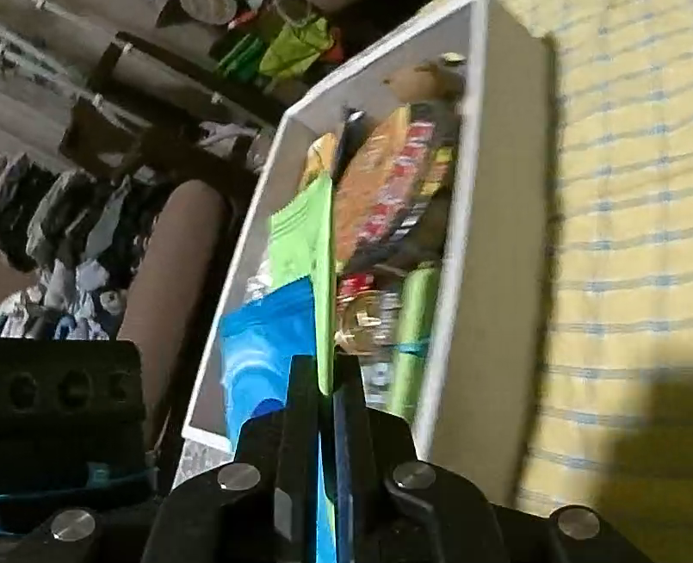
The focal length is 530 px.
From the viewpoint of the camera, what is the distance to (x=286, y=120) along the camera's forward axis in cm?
64.2

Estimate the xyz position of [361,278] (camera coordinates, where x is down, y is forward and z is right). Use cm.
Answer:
(-0.2, 41.0, 1.1)

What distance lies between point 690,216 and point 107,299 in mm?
1353

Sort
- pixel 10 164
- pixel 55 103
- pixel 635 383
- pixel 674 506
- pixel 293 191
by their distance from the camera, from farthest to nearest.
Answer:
pixel 55 103 → pixel 10 164 → pixel 293 191 → pixel 635 383 → pixel 674 506

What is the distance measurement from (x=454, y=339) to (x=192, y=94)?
75.07 inches

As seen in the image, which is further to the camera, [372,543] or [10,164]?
[10,164]

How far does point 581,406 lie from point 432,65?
32.4 centimetres

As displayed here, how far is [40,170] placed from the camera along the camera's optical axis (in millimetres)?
1400

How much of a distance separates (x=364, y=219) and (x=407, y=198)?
58mm

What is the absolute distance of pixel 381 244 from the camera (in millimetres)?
387

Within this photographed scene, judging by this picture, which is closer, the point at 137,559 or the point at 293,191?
the point at 137,559

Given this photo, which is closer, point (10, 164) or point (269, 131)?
point (10, 164)

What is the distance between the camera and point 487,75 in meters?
0.38

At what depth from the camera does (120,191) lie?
4.545 feet

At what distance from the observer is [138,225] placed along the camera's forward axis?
4.530 ft

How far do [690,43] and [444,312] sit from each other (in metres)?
0.29

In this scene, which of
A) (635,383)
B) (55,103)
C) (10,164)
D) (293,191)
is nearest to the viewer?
(635,383)

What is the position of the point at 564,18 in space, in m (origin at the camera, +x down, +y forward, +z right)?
(-0.252, 0.445, 0.219)

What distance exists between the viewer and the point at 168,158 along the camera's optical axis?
53.60 inches

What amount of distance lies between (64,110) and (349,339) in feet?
6.02

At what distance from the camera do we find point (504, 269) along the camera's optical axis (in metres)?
0.35

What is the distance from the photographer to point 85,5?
1848mm

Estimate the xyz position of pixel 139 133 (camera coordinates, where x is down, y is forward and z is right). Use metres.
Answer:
(-0.436, 1.462, -0.617)
